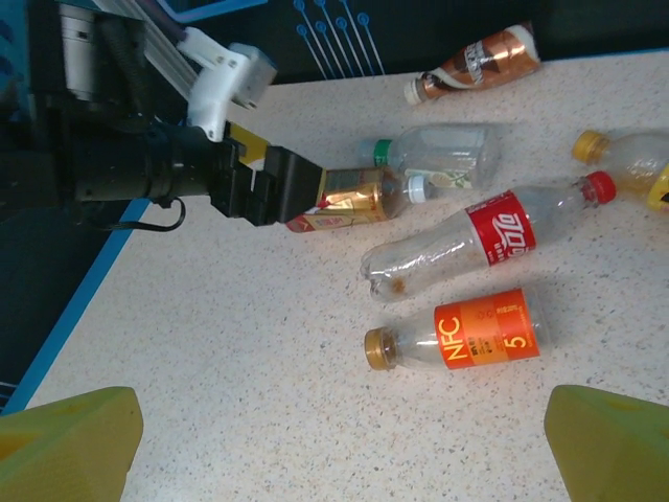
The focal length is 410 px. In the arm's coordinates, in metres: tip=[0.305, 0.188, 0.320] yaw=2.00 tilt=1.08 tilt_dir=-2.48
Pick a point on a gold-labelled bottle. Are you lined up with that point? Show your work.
Gold-labelled bottle: at (635, 159)
Where the gripper would land if it went straight down: (495, 483)
Offset right in the image ≈ 0.172 m
Offset up in the image ≈ 0.237 m
Image right, in the arm's axes = (cos(yaw), sin(yaw)) = (cos(2.00), sin(2.00)) = (-0.416, 0.909)
Image up, in the arm's axes = (-sin(yaw), cos(yaw)) = (-0.909, -0.416)
Move = offset right × image right + offset up × image up = 0.172 × (-0.416, 0.909) + 0.237 × (-0.909, -0.416) = (-0.287, 0.058) m
Target = tip + move = (0.305, 0.188) + (-0.287, 0.058) = (0.018, 0.246) m
Length of the move = √((-0.287)² + 0.058²) = 0.293 m
Lined up (within 0.02 m)? 0.293 ≥ 0.02, so no
